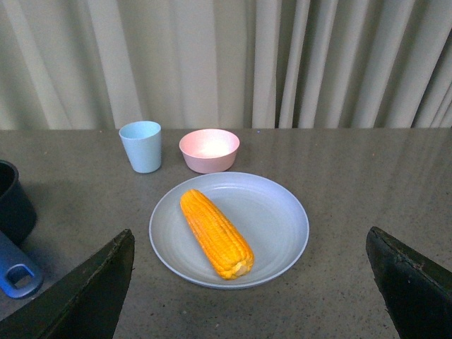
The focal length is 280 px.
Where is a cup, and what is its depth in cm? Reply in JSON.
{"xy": [142, 150], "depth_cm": 51.7}
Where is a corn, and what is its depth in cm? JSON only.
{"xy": [227, 248], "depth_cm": 33.6}
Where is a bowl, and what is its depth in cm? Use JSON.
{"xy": [209, 150], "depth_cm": 61.3}
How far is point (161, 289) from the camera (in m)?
0.339
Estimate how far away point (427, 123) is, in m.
0.698
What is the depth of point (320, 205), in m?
0.470
